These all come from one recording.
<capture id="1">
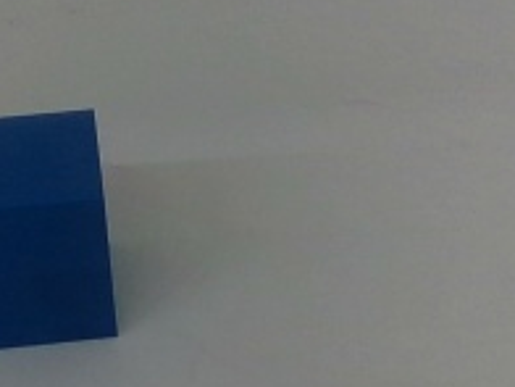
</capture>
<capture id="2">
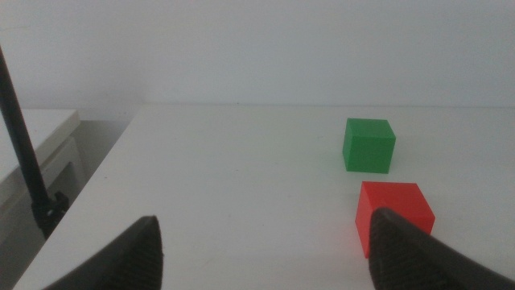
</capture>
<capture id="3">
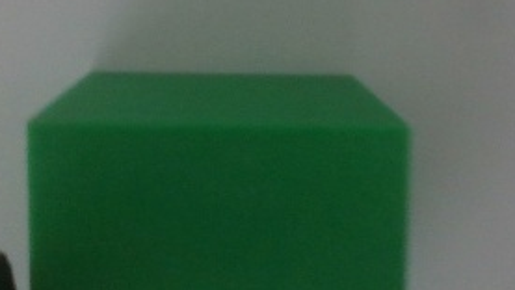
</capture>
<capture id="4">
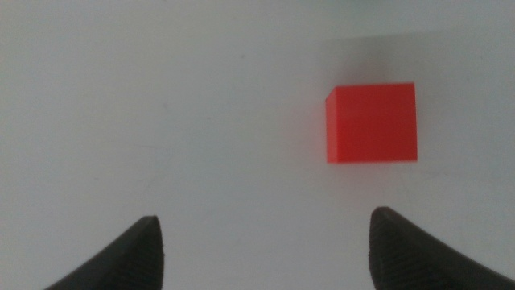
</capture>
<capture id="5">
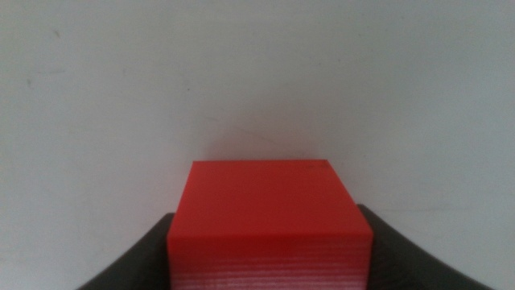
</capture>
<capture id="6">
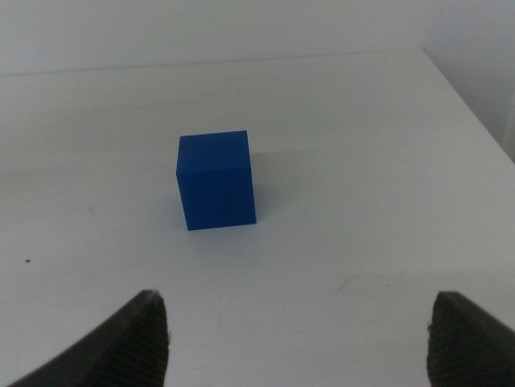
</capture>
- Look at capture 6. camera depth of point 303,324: 28.1 centimetres
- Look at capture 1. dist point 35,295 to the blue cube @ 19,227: 2.5 centimetres
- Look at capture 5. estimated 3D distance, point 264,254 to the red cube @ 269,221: 0.8 centimetres
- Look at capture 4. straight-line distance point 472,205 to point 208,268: 20.2 centimetres
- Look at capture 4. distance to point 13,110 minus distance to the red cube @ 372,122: 7.2 centimetres
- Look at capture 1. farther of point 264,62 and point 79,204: point 264,62
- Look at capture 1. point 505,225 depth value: 40.4 centimetres
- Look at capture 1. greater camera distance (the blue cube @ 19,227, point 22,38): point 22,38
